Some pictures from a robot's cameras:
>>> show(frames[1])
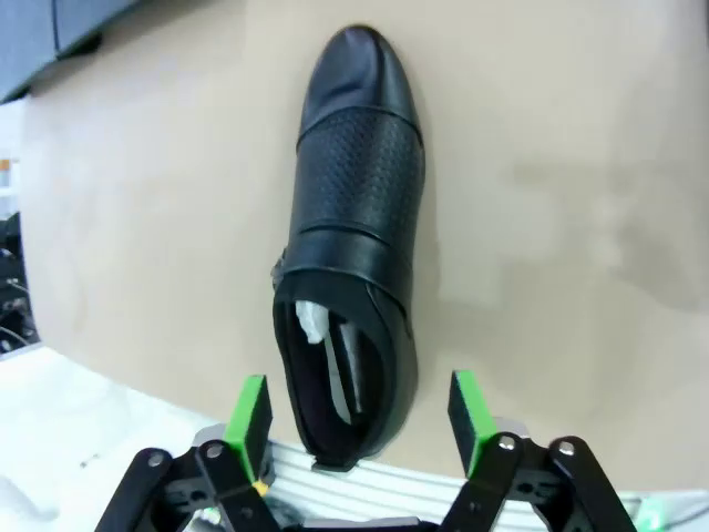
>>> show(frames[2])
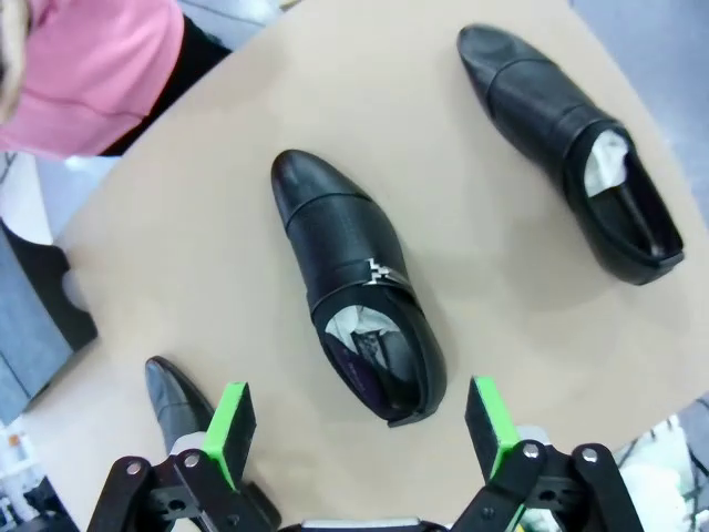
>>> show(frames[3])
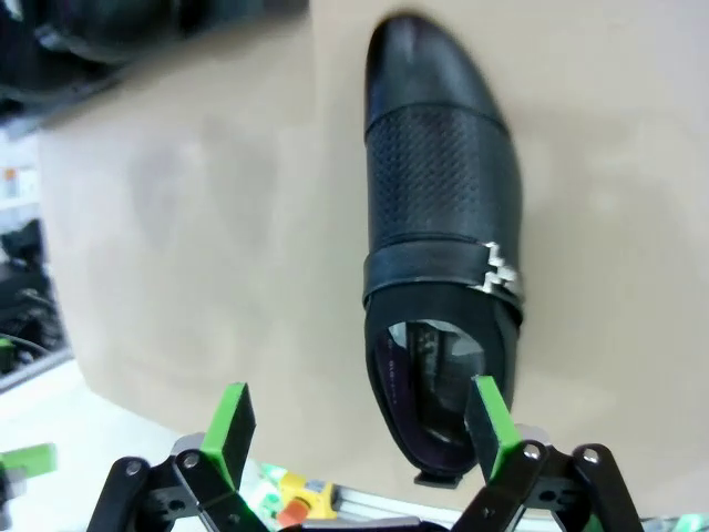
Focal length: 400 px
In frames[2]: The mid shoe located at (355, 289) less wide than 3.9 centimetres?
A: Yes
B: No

B

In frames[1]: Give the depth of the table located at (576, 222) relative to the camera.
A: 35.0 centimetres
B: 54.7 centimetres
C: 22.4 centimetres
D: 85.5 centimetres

C

